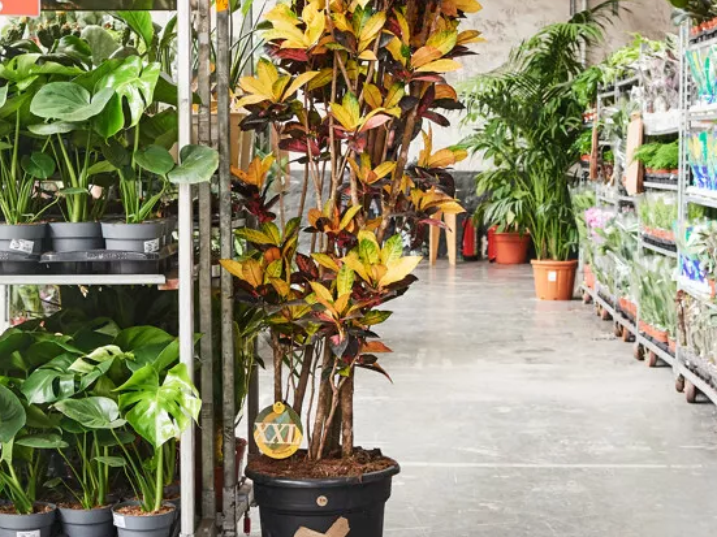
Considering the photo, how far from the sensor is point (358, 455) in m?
3.97

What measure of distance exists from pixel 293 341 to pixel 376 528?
0.58 m

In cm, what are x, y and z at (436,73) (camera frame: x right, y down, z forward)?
(22, -54, 367)

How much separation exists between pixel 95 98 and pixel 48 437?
2.91 ft

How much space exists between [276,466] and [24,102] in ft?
4.04

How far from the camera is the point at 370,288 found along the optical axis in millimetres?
3719

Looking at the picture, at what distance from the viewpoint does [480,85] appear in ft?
39.7

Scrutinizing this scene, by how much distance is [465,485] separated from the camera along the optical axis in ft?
16.7

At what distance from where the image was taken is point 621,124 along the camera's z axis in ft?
29.5

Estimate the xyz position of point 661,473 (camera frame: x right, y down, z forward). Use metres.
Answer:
(1.19, 0.80, 5.24)

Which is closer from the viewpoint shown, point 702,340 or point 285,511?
point 285,511

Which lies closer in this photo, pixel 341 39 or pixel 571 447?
pixel 341 39

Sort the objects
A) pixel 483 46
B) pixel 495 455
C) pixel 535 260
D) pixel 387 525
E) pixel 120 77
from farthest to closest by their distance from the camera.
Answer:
pixel 483 46 > pixel 535 260 > pixel 495 455 > pixel 387 525 > pixel 120 77

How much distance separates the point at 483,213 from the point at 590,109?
9.88ft

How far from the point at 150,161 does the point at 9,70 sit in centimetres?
43

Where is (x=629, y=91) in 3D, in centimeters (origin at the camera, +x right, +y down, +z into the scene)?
(189, -124, 921)

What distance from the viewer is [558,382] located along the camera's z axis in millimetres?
7237

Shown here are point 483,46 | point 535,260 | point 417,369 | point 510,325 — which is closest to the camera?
point 417,369

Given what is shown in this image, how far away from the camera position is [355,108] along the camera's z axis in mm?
3656

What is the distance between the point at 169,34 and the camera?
3825 mm

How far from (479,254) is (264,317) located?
35.9 ft

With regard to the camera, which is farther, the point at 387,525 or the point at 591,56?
the point at 591,56

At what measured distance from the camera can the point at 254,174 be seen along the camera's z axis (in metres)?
3.82
